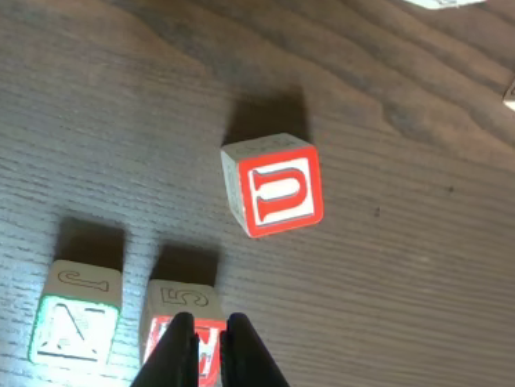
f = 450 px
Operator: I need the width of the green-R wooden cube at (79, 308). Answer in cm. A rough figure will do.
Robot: It's about 3 centimetres across.
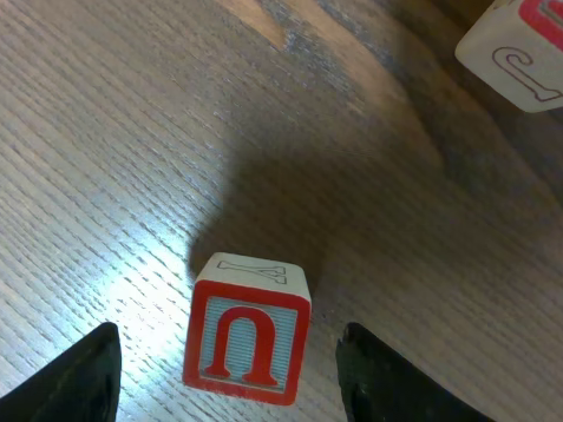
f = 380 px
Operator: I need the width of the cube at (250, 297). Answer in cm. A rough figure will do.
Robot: It's about 3 centimetres across.
